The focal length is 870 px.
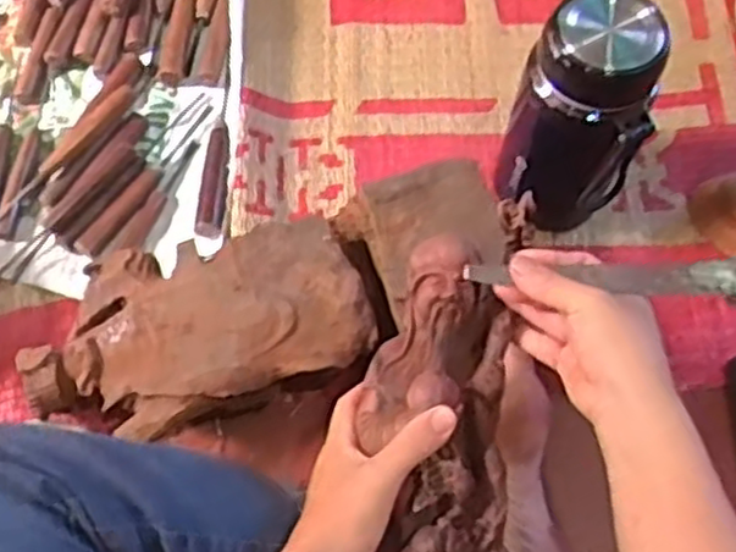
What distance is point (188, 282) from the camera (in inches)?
25.90

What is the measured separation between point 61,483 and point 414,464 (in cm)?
19.7

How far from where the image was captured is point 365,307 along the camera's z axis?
2.139 ft

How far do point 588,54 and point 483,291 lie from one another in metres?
0.189

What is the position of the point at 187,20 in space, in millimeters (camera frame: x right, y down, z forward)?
(-178, -251, 846)

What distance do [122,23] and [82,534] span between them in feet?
1.750

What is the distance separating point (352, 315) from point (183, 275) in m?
0.133

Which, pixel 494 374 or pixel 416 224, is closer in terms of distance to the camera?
pixel 494 374

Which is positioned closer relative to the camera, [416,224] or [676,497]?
[676,497]

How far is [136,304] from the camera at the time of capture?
2.121 feet

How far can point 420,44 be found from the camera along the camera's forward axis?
86.2cm

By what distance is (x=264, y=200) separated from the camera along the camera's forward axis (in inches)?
29.95

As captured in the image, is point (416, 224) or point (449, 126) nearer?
point (416, 224)

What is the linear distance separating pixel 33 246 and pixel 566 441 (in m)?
0.472

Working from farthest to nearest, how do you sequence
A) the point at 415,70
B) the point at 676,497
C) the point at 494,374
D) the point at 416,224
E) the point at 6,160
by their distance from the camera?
the point at 415,70 > the point at 6,160 > the point at 416,224 > the point at 494,374 > the point at 676,497

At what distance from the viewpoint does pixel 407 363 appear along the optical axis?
551mm

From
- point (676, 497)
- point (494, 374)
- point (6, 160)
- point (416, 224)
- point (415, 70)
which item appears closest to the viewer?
point (676, 497)

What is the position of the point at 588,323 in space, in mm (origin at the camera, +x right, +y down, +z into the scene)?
(125, 27, 494)

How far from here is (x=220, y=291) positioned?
0.652 m

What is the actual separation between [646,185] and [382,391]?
388mm

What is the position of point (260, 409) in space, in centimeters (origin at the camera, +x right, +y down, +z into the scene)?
(-8.6, 10.7, 69.3)

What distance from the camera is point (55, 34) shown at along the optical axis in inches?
32.54

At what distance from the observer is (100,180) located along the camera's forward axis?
762mm
